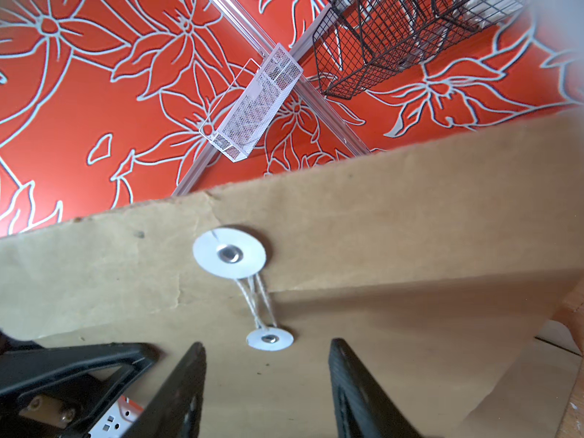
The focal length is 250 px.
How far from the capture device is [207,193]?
79 mm

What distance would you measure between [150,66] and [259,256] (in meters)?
0.703

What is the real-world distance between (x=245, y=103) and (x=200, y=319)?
513 mm

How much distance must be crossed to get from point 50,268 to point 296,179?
0.115 metres

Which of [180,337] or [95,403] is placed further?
[95,403]

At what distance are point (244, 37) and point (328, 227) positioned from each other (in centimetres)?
77.3

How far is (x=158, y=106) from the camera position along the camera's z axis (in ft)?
1.953

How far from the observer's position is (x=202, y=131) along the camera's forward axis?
650mm

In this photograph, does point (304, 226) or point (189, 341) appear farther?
point (189, 341)

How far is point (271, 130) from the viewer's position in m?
0.739

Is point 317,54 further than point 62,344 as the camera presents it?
Yes

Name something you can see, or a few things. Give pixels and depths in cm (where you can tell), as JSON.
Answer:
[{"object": "thin string", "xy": [259, 299]}, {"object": "large white button", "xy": [228, 251], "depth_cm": 9.2}, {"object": "small button", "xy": [269, 339], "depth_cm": 13.0}]

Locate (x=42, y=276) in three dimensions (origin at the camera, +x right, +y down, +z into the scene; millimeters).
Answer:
(-114, 25, 101)

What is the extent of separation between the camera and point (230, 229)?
85mm

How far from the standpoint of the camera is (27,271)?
10.0cm

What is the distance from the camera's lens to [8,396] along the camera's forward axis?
0.119 meters

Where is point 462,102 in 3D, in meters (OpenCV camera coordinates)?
(0.350, -0.227, 0.543)

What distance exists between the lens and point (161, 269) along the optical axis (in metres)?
0.098
